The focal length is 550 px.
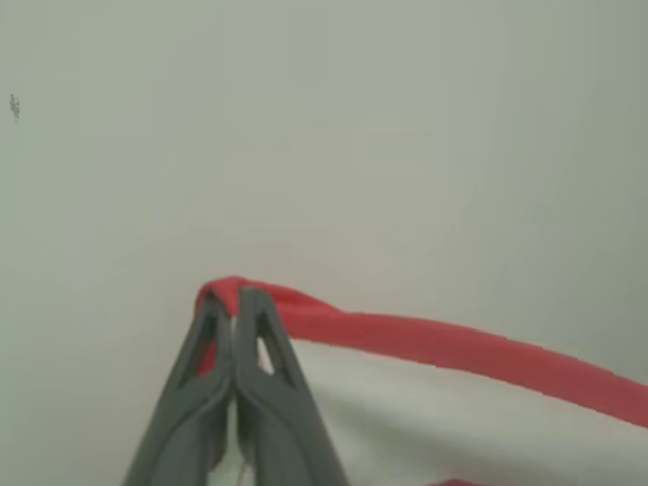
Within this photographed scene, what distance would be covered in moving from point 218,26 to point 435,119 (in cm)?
16.3

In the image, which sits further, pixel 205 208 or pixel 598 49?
pixel 598 49

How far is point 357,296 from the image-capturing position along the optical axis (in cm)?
38.9

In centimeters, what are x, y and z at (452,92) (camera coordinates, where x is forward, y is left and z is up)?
(38.4, -8.2, 9.7)

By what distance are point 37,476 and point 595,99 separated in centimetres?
48.2

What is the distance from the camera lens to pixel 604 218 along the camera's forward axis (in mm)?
521

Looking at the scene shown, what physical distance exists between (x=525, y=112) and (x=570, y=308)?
8.05 inches

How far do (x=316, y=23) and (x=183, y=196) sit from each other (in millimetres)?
121

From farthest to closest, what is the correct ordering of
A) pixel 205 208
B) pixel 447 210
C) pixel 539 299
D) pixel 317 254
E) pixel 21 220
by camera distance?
pixel 539 299, pixel 447 210, pixel 317 254, pixel 205 208, pixel 21 220

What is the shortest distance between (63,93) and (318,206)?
0.165m

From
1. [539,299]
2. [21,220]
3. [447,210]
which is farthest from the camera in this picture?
[539,299]

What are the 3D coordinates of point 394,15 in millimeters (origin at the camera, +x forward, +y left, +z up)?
(342, -39, 133)

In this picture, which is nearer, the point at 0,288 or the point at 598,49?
the point at 0,288

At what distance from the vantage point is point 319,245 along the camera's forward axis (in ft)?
1.179

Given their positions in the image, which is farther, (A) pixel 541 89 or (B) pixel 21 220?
(A) pixel 541 89

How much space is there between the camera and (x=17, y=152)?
0.243m

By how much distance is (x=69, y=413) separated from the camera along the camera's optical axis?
0.290 m

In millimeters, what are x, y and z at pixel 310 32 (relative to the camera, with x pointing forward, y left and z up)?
(315, 9, 117)

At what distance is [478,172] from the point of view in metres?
0.419

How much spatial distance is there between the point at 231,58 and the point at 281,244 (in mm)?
113

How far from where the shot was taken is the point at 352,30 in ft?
1.083

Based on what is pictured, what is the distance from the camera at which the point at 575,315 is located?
542 millimetres

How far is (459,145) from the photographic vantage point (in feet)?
1.318
